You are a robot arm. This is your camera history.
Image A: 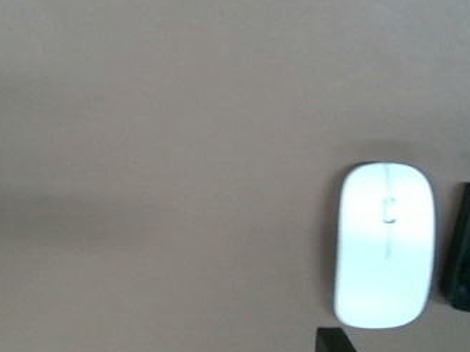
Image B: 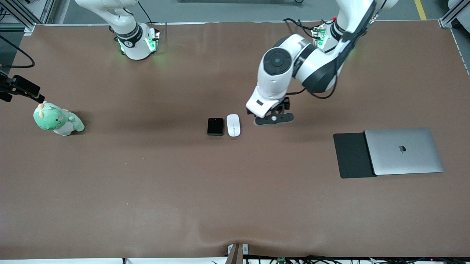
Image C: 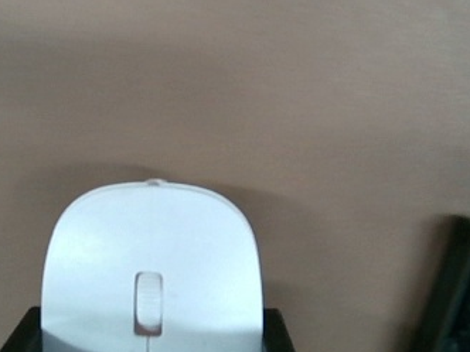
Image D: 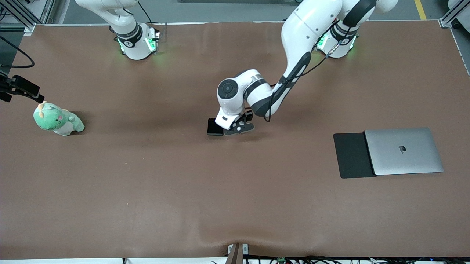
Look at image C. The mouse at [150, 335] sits 13 cm from the camera.
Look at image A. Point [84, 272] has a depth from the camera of 37 cm.
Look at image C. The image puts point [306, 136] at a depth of 16 cm.
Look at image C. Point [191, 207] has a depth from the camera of 14 cm.
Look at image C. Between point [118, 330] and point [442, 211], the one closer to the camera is point [118, 330].
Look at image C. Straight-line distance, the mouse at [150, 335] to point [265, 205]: 5 cm.
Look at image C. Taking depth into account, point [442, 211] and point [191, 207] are 8 cm apart.
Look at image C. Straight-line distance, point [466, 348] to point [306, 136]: 8 cm.
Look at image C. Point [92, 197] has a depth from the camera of 14 cm.
